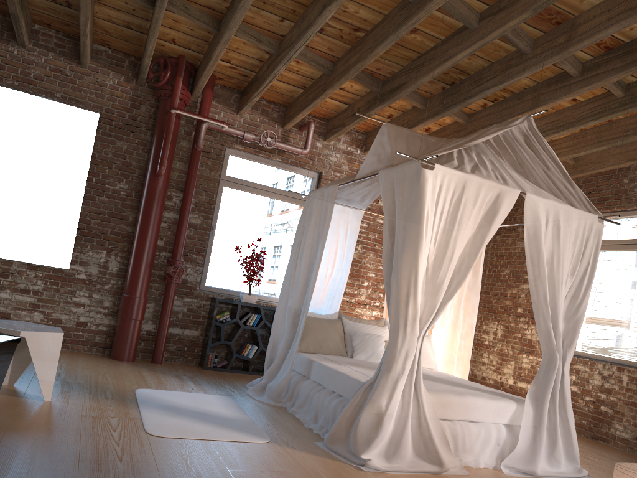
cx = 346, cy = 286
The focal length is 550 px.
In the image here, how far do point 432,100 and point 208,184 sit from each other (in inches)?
110

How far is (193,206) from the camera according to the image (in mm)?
6540

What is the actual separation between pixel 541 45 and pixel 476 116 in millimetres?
1676

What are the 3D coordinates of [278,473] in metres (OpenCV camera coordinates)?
(-0.38, 1.08, 3.16)

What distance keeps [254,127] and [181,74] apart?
111 cm

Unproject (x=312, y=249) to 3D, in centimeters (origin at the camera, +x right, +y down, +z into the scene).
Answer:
(-33, -36, 537)

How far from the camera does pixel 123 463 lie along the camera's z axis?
9.48ft

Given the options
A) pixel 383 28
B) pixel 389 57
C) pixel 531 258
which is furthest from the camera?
pixel 389 57

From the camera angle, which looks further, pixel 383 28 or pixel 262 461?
pixel 383 28

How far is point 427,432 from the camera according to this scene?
12.4ft

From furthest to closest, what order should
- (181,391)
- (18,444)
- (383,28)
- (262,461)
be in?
(181,391) > (383,28) > (262,461) > (18,444)

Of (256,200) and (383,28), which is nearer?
(383,28)

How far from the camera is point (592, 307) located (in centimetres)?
668

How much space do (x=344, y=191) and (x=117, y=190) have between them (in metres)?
2.62

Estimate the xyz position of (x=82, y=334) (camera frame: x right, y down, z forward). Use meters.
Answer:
(-2.93, 0.53, 6.10)

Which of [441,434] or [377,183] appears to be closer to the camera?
[441,434]

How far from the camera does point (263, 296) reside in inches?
277

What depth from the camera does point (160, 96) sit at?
613 centimetres

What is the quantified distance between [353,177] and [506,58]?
174cm

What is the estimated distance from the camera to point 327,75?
18.8 feet

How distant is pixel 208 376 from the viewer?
5.97 metres

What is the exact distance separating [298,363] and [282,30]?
3.15m

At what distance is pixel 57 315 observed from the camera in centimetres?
599
